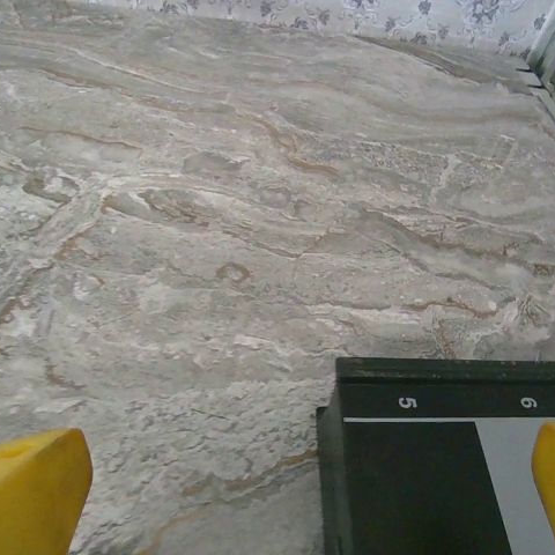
the black-and-white checkered board near [434, 486] distance from fingertips ... 5 cm.
